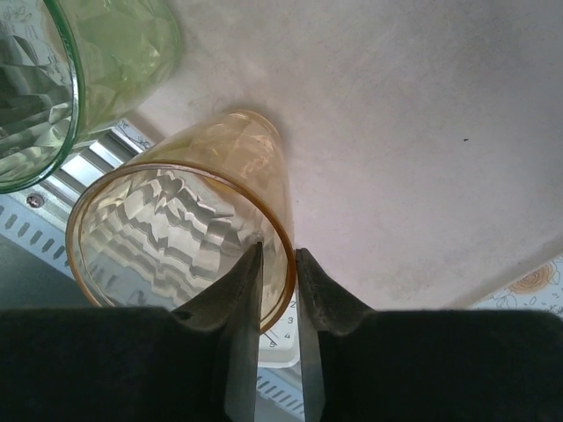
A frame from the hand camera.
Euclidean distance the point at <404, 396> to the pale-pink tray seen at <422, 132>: 237 millimeters
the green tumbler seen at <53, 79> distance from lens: 231 millimeters
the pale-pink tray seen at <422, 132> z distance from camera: 239 millimeters
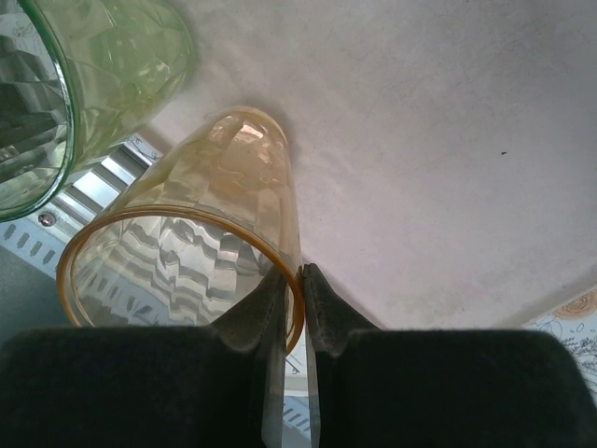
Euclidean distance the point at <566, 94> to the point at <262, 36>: 182 millimeters
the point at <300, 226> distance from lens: 266 millimeters
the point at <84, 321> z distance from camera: 133 millimeters
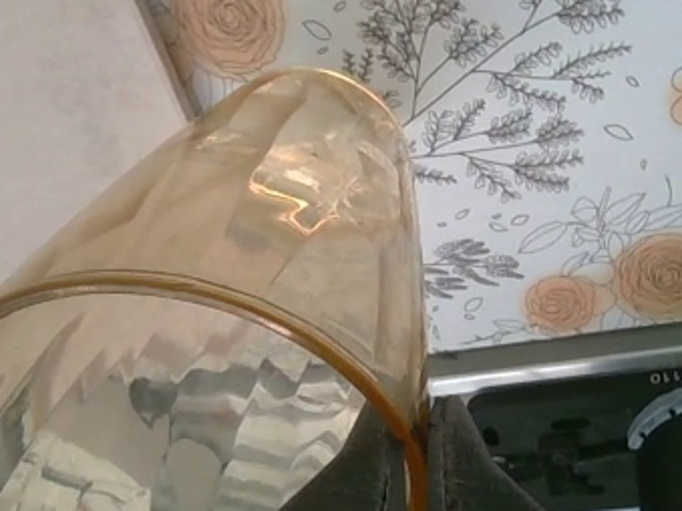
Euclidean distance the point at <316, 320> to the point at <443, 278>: 189 millimeters
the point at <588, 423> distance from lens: 323 millimeters
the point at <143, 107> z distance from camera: 298 millimeters
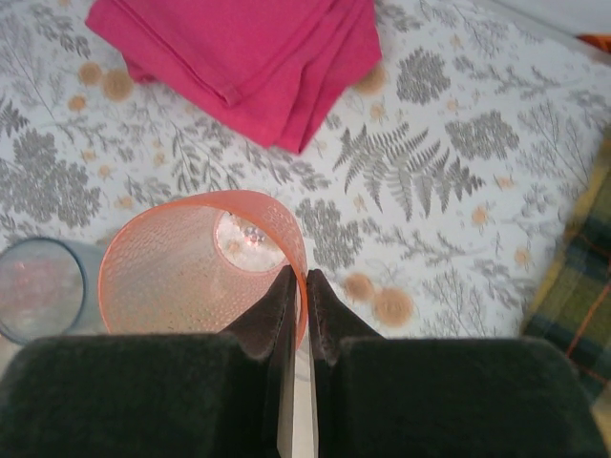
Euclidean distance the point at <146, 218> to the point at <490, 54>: 401 millimeters
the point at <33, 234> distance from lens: 442 millimeters
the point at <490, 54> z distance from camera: 398 millimeters
